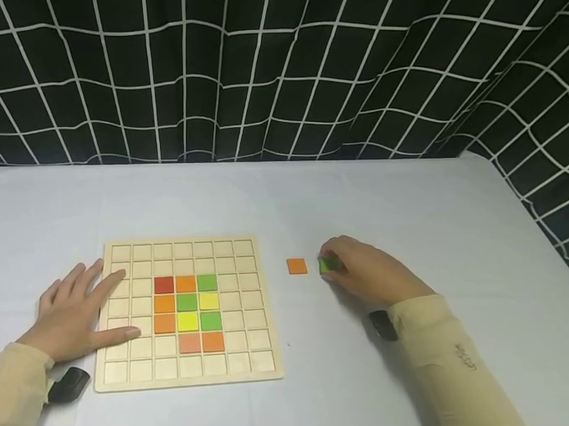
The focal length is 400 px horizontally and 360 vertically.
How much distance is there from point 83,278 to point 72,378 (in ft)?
0.463

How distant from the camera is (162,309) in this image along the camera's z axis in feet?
1.630

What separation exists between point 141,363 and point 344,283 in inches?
10.86

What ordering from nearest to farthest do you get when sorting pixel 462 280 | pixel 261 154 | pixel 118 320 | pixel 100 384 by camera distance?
pixel 100 384
pixel 118 320
pixel 462 280
pixel 261 154

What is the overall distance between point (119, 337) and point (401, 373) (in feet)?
1.139

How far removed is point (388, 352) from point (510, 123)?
51.6 cm

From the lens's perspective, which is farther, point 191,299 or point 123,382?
point 191,299

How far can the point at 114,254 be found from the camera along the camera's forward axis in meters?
0.530

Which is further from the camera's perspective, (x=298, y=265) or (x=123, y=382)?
(x=298, y=265)

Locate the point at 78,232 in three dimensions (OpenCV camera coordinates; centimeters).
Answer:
(-29.9, 3.2, 53.9)

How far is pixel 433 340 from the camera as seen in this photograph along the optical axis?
1.445 ft

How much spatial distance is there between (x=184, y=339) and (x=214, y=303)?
2.54 inches

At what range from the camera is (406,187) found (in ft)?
2.386

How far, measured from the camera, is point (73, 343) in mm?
410

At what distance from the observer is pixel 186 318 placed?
0.496 metres

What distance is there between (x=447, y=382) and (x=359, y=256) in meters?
0.169

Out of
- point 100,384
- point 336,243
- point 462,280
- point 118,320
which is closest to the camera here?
point 100,384

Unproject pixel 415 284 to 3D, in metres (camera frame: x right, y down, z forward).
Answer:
(0.146, 0.090, 0.484)

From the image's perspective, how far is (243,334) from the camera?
19.71 inches

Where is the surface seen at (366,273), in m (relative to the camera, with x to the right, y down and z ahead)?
(0.095, 0.080, 0.497)

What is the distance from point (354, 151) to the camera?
0.786 m

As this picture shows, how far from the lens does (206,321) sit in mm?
499

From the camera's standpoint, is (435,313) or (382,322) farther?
(382,322)
